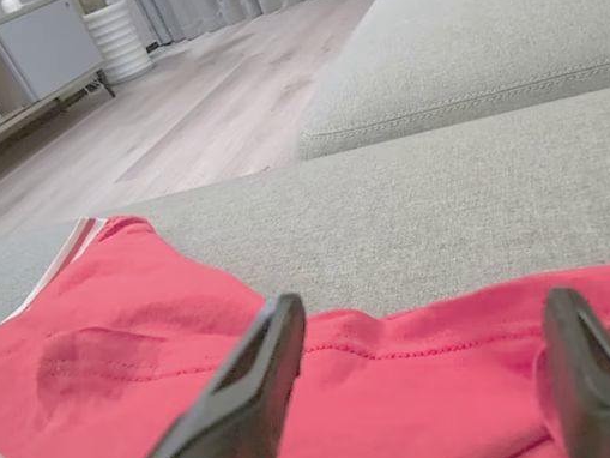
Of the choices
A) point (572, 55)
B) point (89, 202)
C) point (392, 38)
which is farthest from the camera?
point (89, 202)

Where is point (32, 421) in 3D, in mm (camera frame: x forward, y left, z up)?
(213, 90, -65)

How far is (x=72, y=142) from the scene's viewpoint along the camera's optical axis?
262.7 centimetres

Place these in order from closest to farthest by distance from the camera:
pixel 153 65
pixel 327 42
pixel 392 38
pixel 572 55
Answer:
pixel 572 55, pixel 392 38, pixel 327 42, pixel 153 65

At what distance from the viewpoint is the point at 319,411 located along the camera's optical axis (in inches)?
6.50

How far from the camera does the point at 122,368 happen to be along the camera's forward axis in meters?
0.21

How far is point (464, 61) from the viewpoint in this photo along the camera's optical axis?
1.827ft

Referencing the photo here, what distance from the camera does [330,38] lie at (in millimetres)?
2584

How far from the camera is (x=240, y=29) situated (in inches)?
143.30

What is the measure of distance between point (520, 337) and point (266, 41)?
119.30 inches

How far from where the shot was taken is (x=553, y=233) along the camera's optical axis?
22.1 centimetres

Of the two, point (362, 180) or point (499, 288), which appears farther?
point (362, 180)

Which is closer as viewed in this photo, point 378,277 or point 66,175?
point 378,277

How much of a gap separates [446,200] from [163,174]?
1626 mm

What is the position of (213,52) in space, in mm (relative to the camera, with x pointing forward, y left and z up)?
(3295, 459, 920)

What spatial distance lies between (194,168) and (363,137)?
1.24 metres

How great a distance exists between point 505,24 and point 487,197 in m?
0.38

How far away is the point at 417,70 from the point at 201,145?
4.622ft

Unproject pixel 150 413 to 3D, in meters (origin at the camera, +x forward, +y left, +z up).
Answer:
(0.191, 0.047, -0.057)

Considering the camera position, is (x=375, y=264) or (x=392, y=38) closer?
(x=375, y=264)

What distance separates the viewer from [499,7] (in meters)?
0.61

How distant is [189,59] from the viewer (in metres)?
3.36

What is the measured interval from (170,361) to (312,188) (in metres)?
0.18
